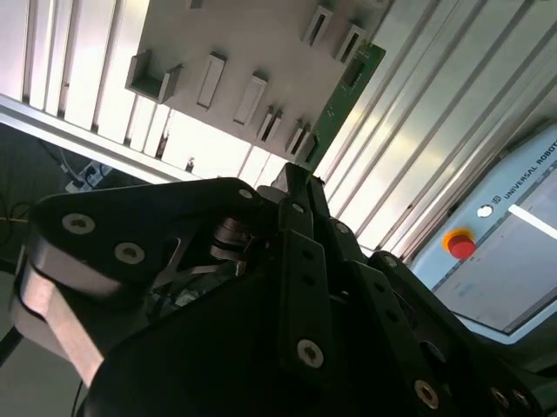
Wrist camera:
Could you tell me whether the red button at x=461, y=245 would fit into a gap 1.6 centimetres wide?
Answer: no
